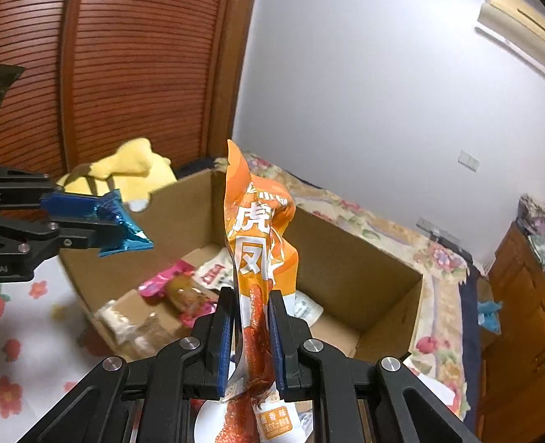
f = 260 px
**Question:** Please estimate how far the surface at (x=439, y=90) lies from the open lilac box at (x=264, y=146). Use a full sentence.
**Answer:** I'd need a view that shows the open lilac box, and this one doesn't.

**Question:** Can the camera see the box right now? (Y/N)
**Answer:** Y

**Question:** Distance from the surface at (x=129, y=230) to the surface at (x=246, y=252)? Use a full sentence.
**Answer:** Measured point to point, the surface at (x=246, y=252) and the surface at (x=129, y=230) are 91 mm apart.

